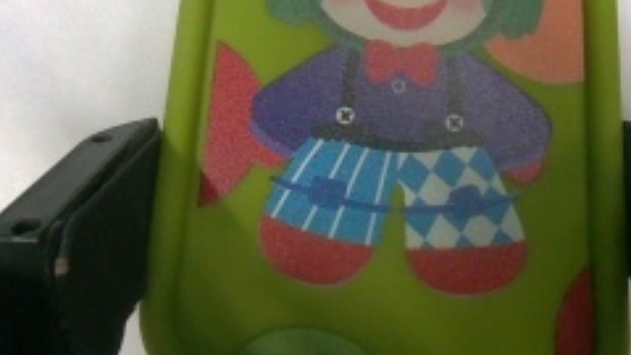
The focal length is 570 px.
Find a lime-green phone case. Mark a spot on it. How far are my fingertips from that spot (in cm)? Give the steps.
Where the fingertips would meet: pixel (370, 155), depth ≈ 11.2 cm
Lime-green phone case: pixel (390, 287), depth ≈ 8.0 cm
Ahead = object depth − fingertip depth = 8.0 − 11.2 = -3.2 cm
Right of the fingertips ≈ 0.0 cm
Down from the fingertips ≈ 1.7 cm
Distance = √(ahead² + right² + down²) = √((-3.2)² + 0.0² + 1.7²) = 3.6 cm
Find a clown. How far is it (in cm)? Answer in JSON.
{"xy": [393, 117], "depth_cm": 8.5}
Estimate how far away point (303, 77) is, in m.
0.088
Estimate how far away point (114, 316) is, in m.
0.073
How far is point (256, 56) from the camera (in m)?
0.089
